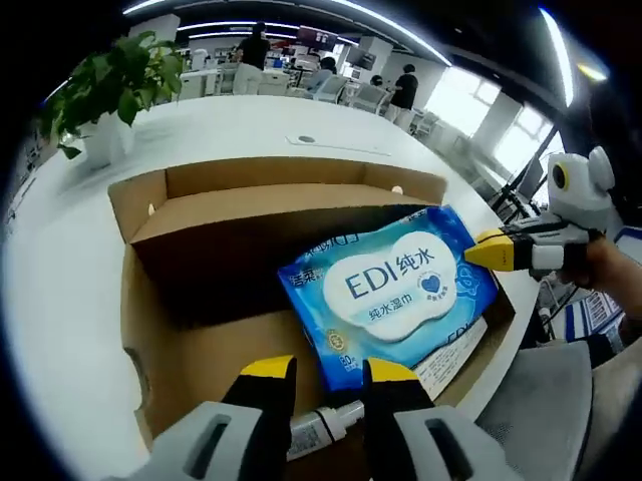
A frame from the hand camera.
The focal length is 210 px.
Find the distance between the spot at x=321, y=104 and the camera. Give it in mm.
761 millimetres
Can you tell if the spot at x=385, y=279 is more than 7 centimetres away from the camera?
Yes
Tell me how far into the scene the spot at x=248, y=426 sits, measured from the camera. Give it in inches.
1.8 inches
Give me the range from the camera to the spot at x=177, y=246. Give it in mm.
103 millimetres
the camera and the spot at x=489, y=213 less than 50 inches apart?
Yes
